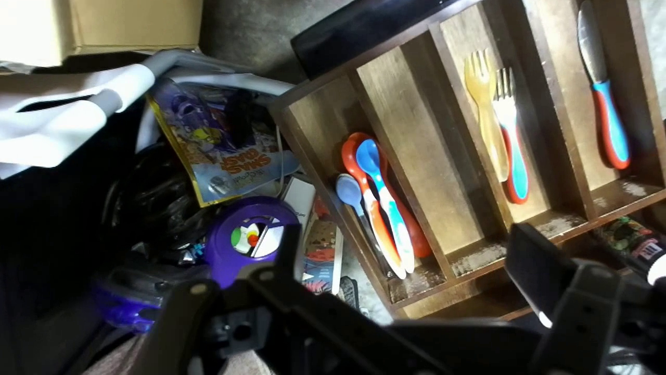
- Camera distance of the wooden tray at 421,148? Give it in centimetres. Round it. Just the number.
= 37
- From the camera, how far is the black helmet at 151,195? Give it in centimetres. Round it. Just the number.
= 73
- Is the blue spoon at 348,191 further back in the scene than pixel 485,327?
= yep
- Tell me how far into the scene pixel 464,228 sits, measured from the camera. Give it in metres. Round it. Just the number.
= 0.40
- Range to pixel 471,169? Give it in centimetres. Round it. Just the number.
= 38
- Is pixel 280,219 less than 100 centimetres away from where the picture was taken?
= yep
